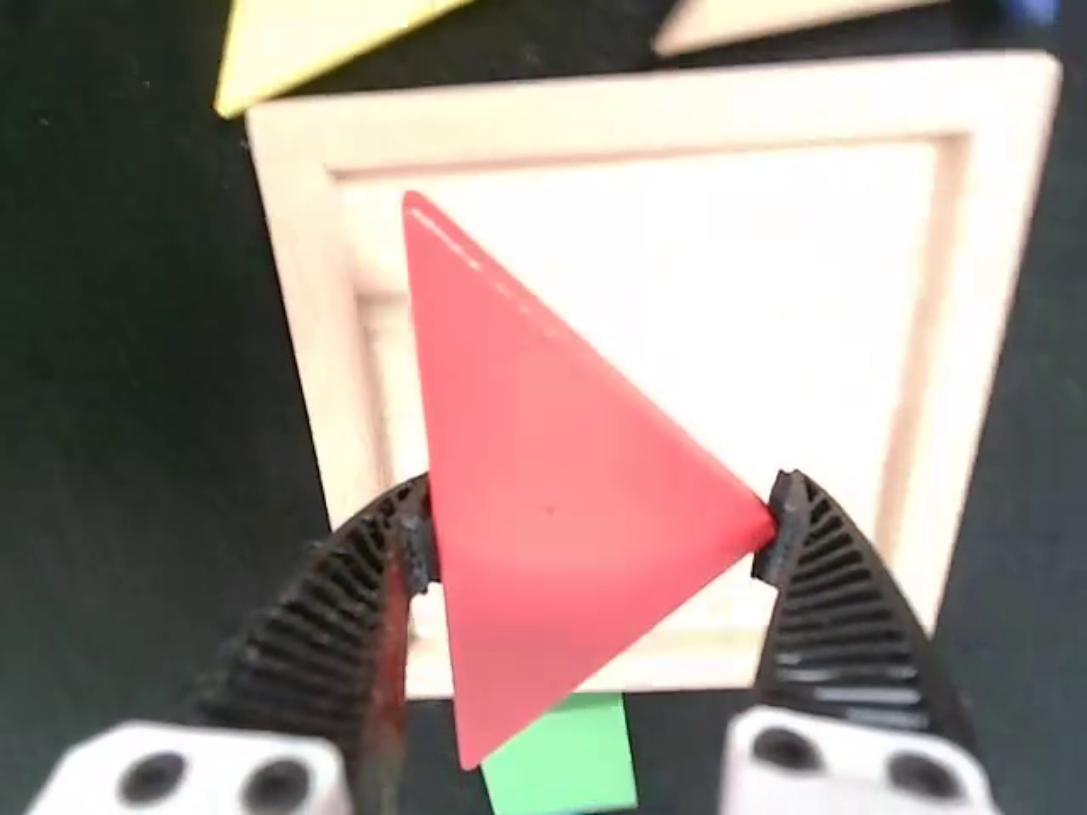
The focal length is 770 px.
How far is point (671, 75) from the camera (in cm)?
13.0
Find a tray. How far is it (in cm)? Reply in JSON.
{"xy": [298, 306], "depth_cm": 13.9}
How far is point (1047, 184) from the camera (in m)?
0.15
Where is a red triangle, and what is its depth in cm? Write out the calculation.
Position in the image: (544, 493)
Endpoints: (430, 480), (702, 449)
Apparent size = sqrt((702 - 430)**2 + (480 - 449)**2) = 274 px
True size ~ 3.8 cm
Distance from the camera = focal length * true size / apparent size = 770 * 3.8 / 274 = 10.7 cm
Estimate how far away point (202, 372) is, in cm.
15.1
